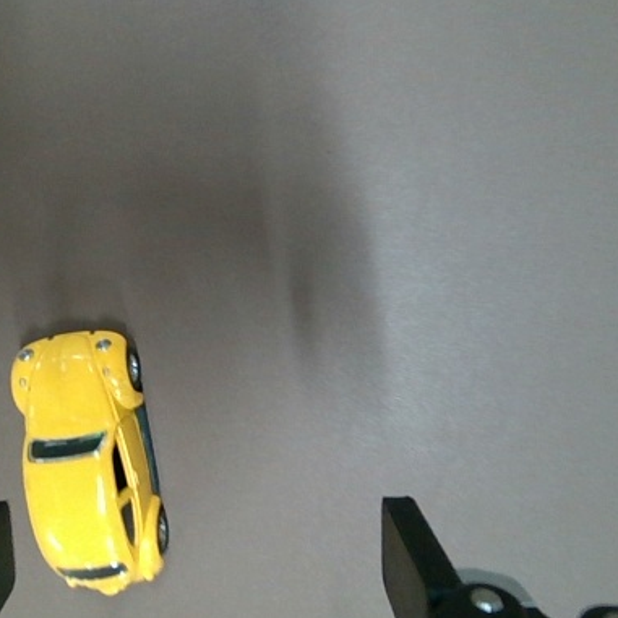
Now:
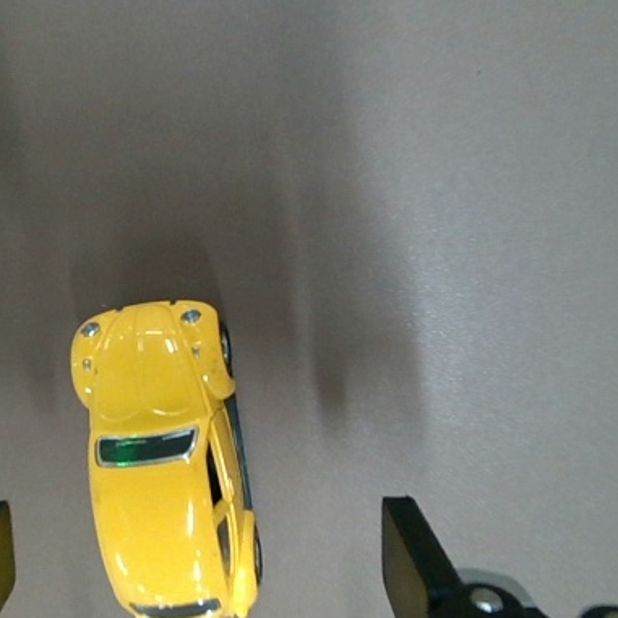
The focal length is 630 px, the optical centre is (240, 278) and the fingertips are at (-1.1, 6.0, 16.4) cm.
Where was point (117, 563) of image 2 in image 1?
[47, 537]
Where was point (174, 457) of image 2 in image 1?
[87, 455]
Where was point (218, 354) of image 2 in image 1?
[124, 374]
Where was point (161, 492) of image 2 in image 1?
[77, 482]
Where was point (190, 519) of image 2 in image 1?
[101, 503]
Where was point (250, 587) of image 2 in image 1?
[154, 556]
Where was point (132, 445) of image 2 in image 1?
[56, 445]
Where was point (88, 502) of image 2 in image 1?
[22, 490]
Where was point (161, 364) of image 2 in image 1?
[79, 382]
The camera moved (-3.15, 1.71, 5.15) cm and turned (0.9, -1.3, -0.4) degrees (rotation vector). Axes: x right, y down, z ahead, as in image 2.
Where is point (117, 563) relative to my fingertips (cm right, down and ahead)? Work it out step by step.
Same point in image 1: (47, 537)
Lens distortion: small
With the camera's turn undone = (47, 537) rotated by (-0.9, 1.3, 0.4) degrees = (59, 546)
Shift in x = 59 - 117 = -58 px
Pixels from centre = 59 - 240 = -181 px
Depth = (focal length * move right - pixels from centre * move ahead) / shift = (630 * (-3.15) - (-181) * 5.15) / (-58) = (-1984.5 - (-932.15)) / (-58) = -1052.35 / (-58) = 18.1 cm
Right of the camera = (x - centre x) * depth / focal length = (117 - 240) * 18.1 / 630 = -3.5 cm
Down from the camera = (y - centre y) * depth / focal length = (563 - 278) * 18.1 / 630 = 8.2 cm
Offset = (right, down, depth) - fingertips = (-3.5, 8.2, 18.1) - (-1.1, 6.0, 16.4) = (-2.4, 2.2, 1.7) cm
Would the fingertips close on that exact spot? no
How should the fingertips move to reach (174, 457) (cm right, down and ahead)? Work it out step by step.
Same point in image 1: (87, 455)
Lens distortion: small
With the camera's turn undone = (87, 455) rotated by (-0.9, 1.3, 0.4) degrees = (100, 464)
Shift in x = 100 - 174 = -74 px
Pixels from centre = 100 - 240 = -140 px
Depth = (focal length * move right - pixels from centre * move ahead) / shift = (630 * (-3.15) - (-140) * 5.15) / (-74) = (-1984.5 - (-721)) / (-74) = -1263.5 / (-74) = 17.1 cm
Right of the camera = (x - centre x) * depth / focal length = (174 - 240) * 17.1 / 630 = -1.8 cm
Down from the camera = (y - centre y) * depth / focal length = (457 - 278) * 17.1 / 630 = 4.9 cm
Offset = (right, down, depth) - fingertips = (-1.8, 4.9, 17.1) - (-1.1, 6.0, 16.4) = (-0.7, -1.1, 0.7) cm
Would the fingertips close on that exact spot? maybe
